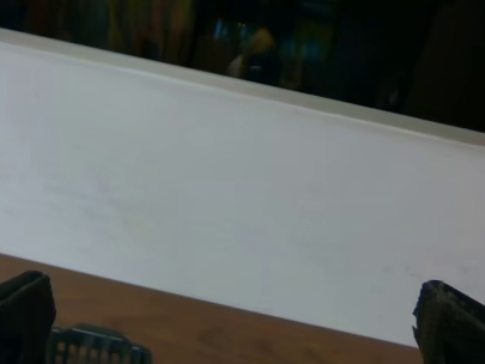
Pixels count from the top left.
Judging by the wrist camera, the tool tip reaches alignment with the black basket at 92,353 by moving down.
Measured left/right from the fingertips, the black basket at 92,353 sits 15 cm to the left.
The forward distance from the fingertips along the tool axis to the black basket at 92,353 is 22 cm.
